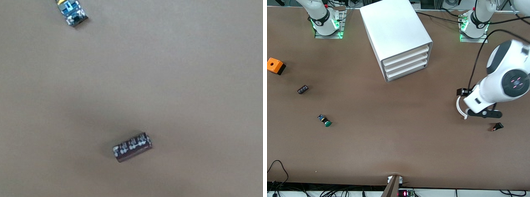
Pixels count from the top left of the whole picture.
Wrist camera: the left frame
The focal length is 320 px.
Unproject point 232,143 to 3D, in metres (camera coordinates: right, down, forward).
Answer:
(0.172, 0.077, 0.547)

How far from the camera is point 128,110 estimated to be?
1.792ft

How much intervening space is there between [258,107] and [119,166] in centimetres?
25.5

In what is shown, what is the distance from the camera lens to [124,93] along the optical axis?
54.3cm

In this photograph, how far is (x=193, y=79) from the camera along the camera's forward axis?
0.54m

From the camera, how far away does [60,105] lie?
1.803ft

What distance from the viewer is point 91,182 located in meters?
0.57

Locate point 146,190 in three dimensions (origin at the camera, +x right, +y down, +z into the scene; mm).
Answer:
(27, 163, 565)

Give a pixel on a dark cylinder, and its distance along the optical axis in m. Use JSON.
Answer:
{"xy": [133, 147], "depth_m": 0.532}

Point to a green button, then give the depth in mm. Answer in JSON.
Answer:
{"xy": [64, 0], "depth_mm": 493}

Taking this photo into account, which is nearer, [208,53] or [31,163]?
[208,53]

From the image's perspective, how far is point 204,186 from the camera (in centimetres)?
56.0

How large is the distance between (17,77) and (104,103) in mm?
154

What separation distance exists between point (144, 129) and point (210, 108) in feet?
0.38

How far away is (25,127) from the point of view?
557 mm

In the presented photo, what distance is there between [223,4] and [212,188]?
308mm

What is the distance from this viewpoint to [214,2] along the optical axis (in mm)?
517
